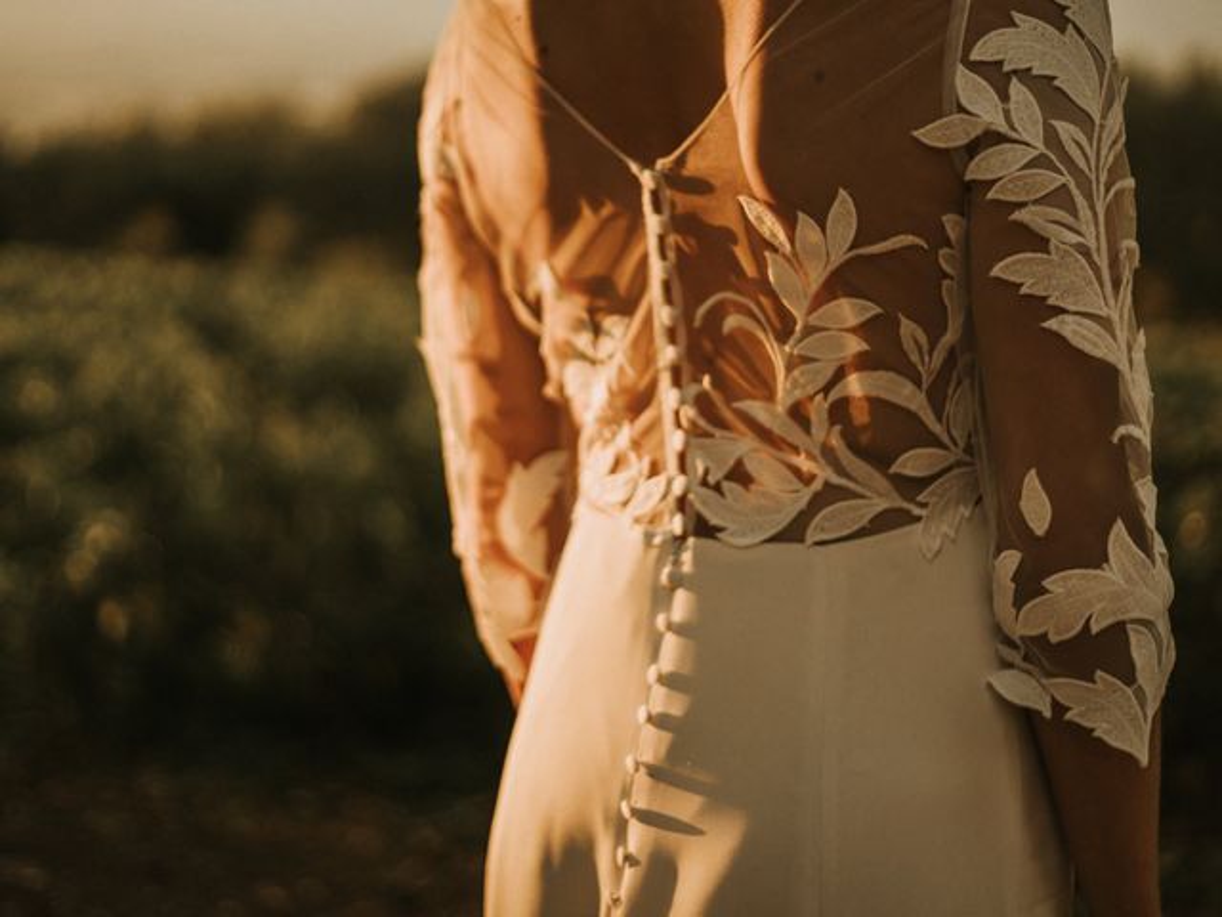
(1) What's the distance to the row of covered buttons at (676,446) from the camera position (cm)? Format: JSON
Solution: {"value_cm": 158.7}
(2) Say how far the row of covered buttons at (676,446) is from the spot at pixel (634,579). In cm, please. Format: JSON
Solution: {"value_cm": 8.9}
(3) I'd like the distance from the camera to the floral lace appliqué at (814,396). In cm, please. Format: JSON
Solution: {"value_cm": 153.1}
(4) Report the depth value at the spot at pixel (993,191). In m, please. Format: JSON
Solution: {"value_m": 1.448}
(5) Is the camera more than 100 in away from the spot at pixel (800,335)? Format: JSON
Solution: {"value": false}
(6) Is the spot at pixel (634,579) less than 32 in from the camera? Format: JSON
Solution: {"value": false}
